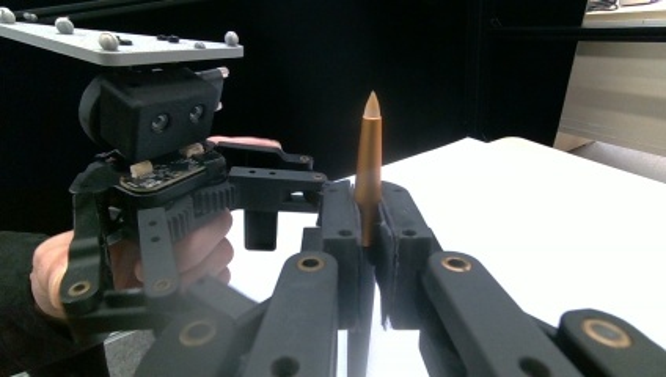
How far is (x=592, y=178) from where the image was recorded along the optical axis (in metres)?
0.48

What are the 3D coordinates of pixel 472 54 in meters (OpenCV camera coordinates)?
(0.512, -0.489, 1.246)

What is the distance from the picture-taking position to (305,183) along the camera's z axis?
0.18 m

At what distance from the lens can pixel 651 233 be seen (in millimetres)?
342

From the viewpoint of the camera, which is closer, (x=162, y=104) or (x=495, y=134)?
(x=162, y=104)

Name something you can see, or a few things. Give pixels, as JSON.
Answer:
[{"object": "thin brush", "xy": [369, 167]}]

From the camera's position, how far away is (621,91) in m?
1.31

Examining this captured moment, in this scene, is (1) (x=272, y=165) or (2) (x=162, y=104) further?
(1) (x=272, y=165)

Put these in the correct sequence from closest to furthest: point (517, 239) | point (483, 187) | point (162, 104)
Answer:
point (162, 104), point (517, 239), point (483, 187)

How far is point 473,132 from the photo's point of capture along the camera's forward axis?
135.2cm

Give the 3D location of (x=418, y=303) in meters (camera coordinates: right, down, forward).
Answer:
(0.019, 0.026, 0.076)

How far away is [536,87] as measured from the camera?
1203 millimetres

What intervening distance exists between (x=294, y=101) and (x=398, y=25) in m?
0.43

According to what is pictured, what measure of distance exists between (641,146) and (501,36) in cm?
69.4

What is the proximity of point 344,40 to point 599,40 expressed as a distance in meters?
0.75

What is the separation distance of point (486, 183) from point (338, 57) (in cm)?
72.8

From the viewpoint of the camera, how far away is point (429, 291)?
0.07 m

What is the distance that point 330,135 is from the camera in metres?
1.12
